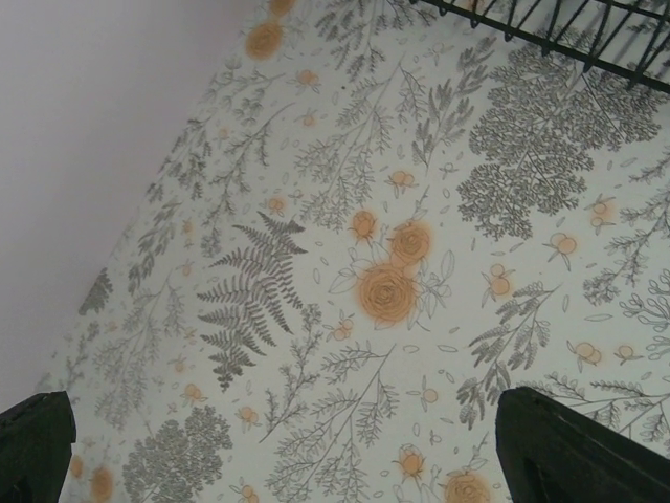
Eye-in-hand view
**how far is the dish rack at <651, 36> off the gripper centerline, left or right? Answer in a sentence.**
Measured sideways from the fingers, the position of the dish rack at <651, 36> is 23.7 cm to the right.

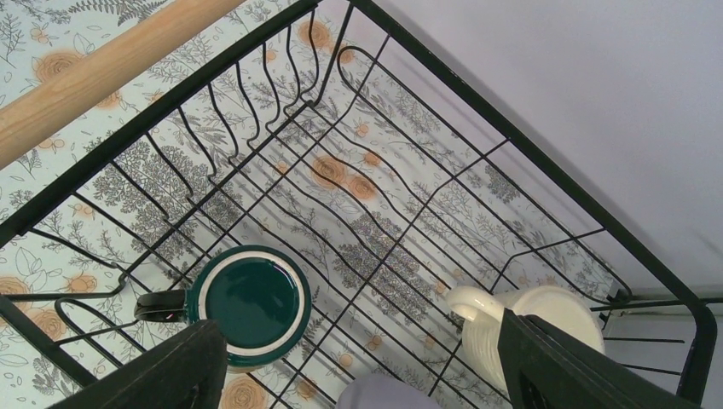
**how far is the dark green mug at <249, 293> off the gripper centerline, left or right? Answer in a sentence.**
Measured sideways from the fingers, the position of the dark green mug at <249, 293> is 8.2 cm to the left.

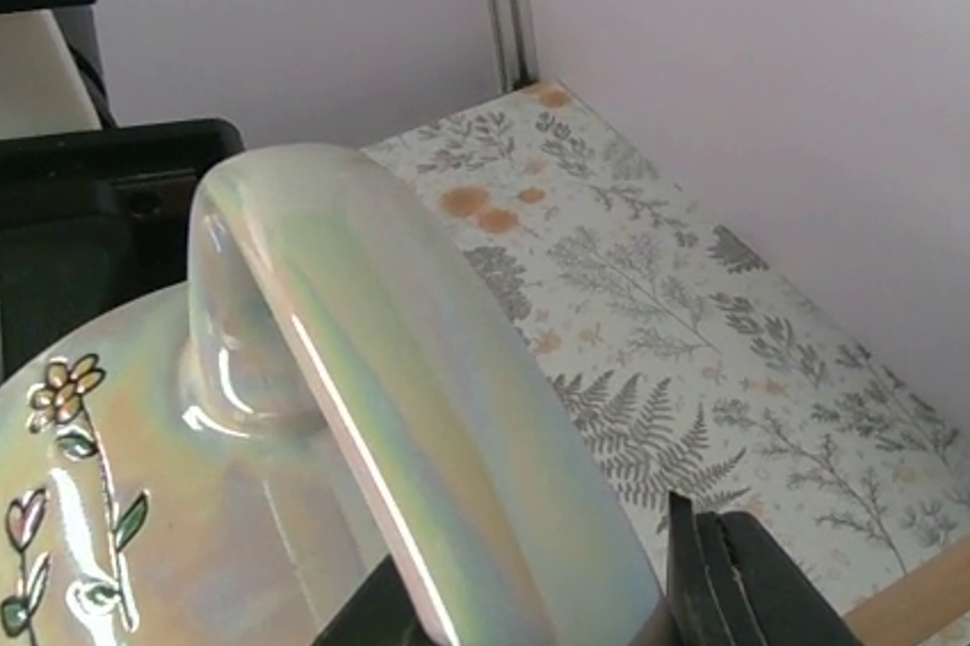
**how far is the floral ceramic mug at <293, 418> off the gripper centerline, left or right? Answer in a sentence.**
Measured sideways from the fingers, the position of the floral ceramic mug at <293, 418> is 3.3 cm to the left.

